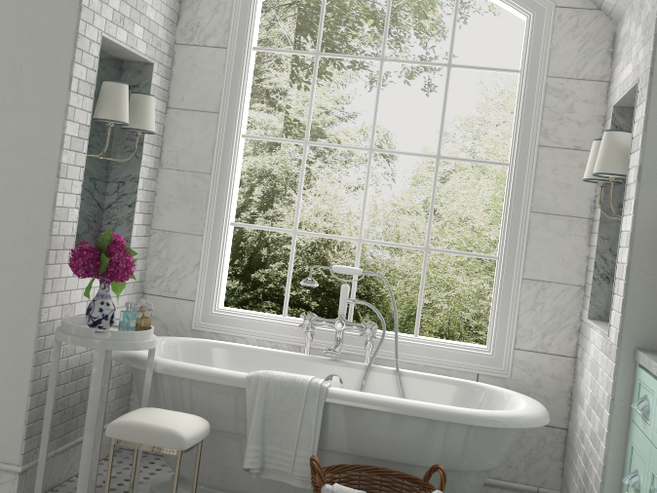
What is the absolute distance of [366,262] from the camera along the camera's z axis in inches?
395

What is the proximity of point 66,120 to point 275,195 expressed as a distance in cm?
632

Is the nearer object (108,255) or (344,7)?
(108,255)

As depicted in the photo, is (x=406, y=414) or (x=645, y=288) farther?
(x=406, y=414)

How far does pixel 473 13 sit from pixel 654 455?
7615mm

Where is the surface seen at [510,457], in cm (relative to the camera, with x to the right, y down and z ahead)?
(98, 114, 477)

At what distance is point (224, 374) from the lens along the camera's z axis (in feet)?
12.8

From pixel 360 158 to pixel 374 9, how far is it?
1.76m

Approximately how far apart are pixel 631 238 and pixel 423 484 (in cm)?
131

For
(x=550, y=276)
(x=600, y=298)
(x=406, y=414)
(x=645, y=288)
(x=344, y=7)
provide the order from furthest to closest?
1. (x=344, y=7)
2. (x=550, y=276)
3. (x=600, y=298)
4. (x=406, y=414)
5. (x=645, y=288)

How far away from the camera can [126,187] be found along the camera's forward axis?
484 cm

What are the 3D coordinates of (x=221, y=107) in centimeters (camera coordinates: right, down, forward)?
(-63, -82, 502)

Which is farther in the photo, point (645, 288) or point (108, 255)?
point (108, 255)

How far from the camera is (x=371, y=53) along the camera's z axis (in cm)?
1000

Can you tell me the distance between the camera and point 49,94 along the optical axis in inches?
154

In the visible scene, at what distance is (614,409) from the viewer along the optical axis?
351 cm

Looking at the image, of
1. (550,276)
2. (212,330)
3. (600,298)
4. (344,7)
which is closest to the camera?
(600,298)

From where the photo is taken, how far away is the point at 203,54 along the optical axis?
505 centimetres

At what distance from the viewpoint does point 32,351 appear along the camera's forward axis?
155 inches

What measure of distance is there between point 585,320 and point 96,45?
282cm

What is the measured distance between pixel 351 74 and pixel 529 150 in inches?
219

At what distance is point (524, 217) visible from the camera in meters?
4.74

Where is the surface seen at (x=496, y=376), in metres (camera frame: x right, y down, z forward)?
(0.91, 0.71, 4.77)
